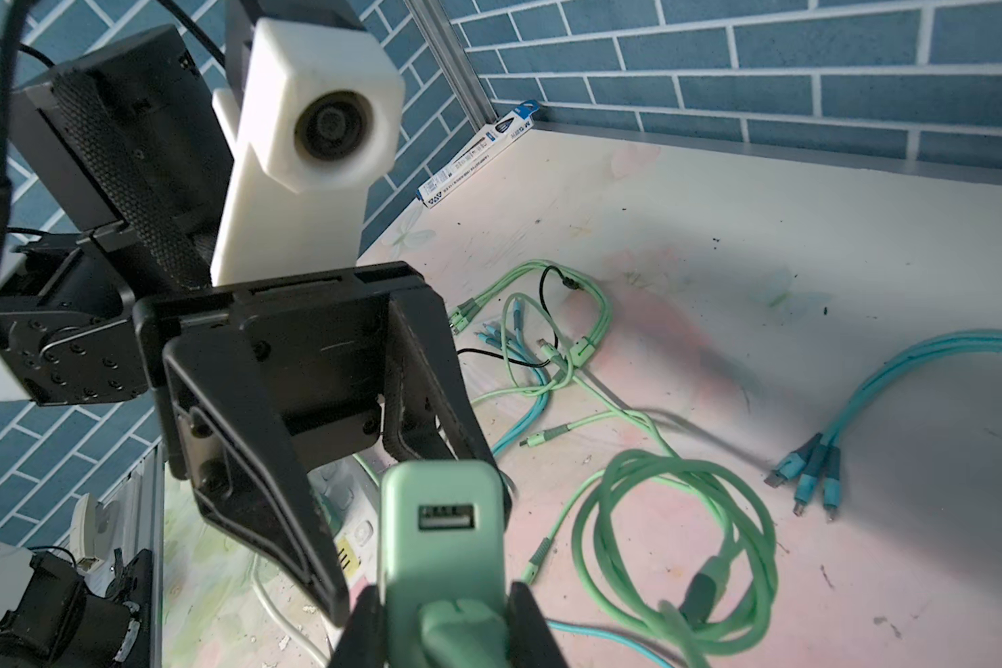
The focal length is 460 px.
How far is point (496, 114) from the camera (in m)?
0.75
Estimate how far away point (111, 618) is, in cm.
47.2
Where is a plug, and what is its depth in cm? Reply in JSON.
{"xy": [796, 461], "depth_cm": 25.4}
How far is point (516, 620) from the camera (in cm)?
8.2
